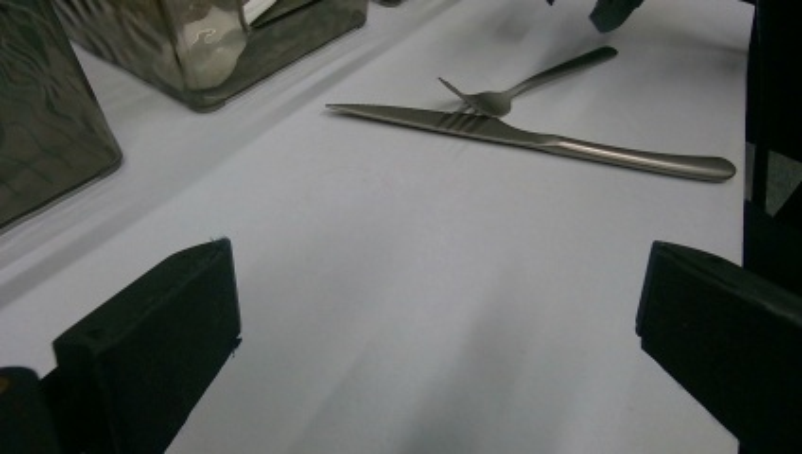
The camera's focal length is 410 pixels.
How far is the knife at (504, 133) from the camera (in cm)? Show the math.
Real span: about 22.6 cm
Edges: (337, 104), (734, 173)
Apparent span = sqrt((734 - 337)^2 + (173 - 104)^2) = 403 px
Distance from the camera = focal length * real span / apparent span = 410 * 22.6 / 403 = 23.0 cm
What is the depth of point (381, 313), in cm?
15.7
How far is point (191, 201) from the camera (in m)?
0.18
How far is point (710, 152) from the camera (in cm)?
25.2
